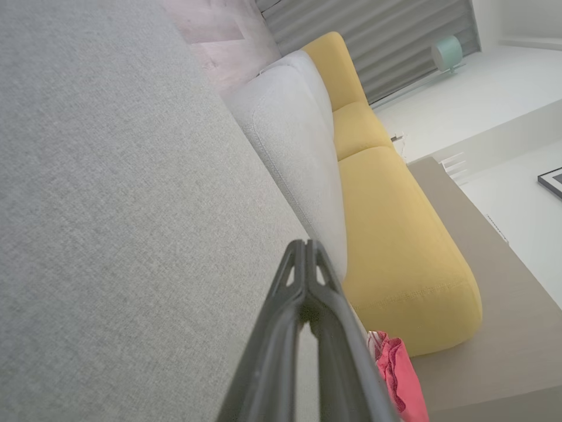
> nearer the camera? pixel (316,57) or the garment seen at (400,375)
the garment seen at (400,375)
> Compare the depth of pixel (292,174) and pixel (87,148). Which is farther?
pixel (292,174)
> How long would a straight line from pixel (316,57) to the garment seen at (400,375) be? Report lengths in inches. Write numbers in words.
one hundred six inches
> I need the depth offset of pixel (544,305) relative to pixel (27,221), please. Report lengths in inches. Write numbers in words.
twenty-six inches
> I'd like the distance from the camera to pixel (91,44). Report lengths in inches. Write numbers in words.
nine inches
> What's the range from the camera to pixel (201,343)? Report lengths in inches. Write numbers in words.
eight inches
